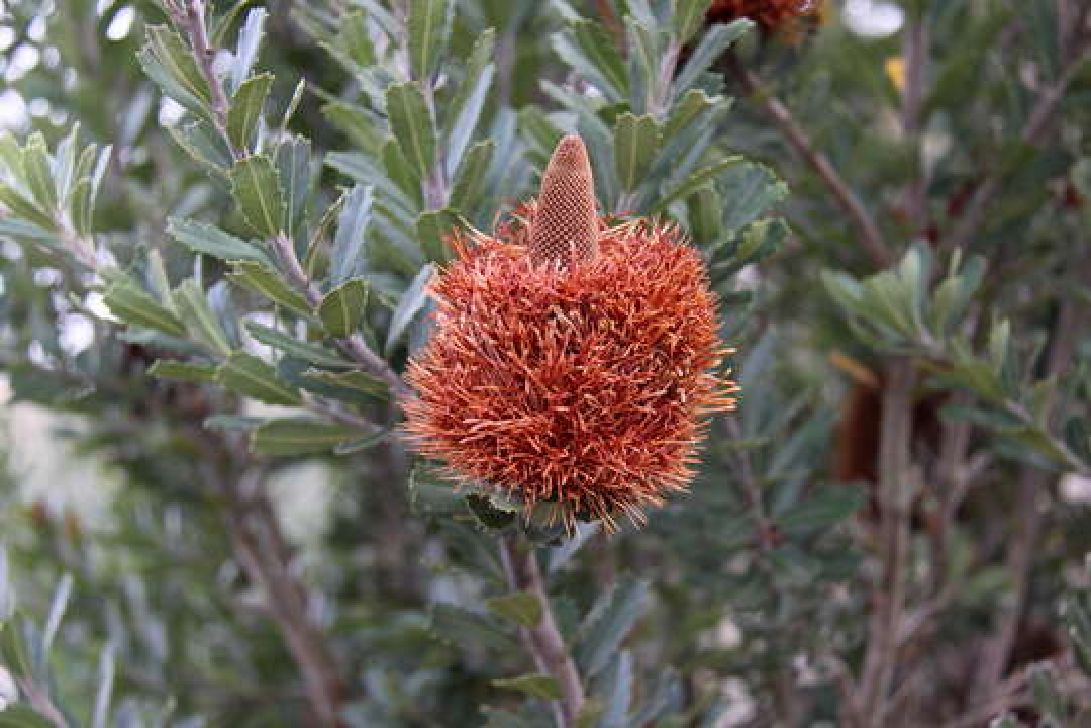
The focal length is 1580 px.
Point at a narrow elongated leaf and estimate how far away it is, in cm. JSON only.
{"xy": [300, 437], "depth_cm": 45.0}
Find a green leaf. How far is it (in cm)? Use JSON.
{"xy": [469, 100], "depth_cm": 45.7}
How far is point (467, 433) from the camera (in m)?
0.384
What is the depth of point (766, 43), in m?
0.532
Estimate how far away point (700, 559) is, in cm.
59.5
